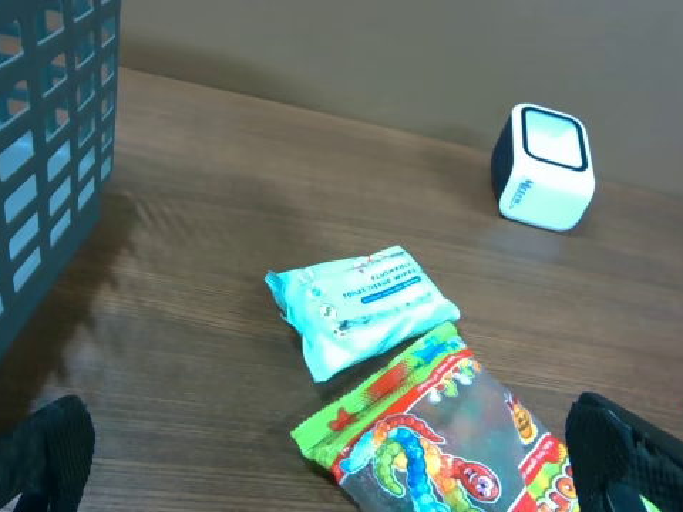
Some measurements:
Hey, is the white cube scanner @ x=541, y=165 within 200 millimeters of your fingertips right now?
no
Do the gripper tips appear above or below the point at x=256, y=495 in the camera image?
above
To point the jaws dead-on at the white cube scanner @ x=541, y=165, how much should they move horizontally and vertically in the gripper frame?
209 millimeters to the right, then 48 millimeters down
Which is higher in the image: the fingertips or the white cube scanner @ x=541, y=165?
the white cube scanner @ x=541, y=165
